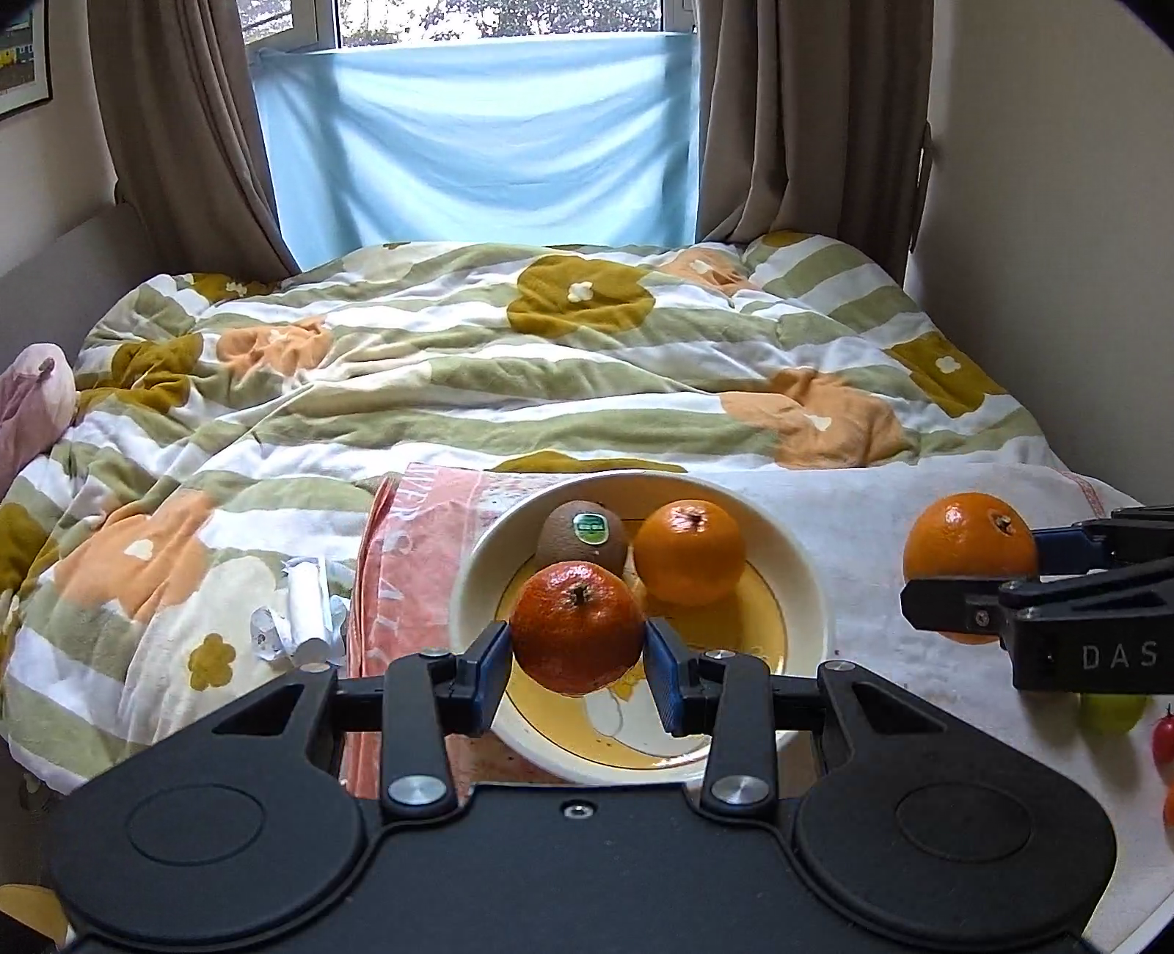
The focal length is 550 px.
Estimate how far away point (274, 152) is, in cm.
109.2
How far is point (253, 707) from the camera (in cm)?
7.8
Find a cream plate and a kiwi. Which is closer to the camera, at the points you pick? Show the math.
Cream plate: at (605, 737), depth ≈ 25.2 cm
Kiwi: at (585, 531), depth ≈ 29.4 cm
Comparison: 25.2 < 29.4
Closer: cream plate
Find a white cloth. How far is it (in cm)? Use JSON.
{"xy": [850, 518], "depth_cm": 36.1}
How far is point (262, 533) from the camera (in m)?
0.617
